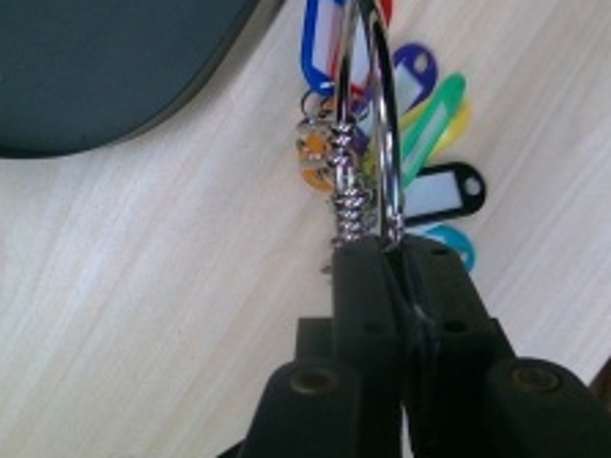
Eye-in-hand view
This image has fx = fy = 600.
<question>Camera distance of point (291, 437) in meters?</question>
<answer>0.061 metres.</answer>
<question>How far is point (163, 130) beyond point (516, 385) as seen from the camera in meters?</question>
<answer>0.158 metres.</answer>
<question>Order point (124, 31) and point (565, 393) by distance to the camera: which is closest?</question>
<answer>Point (565, 393).</answer>
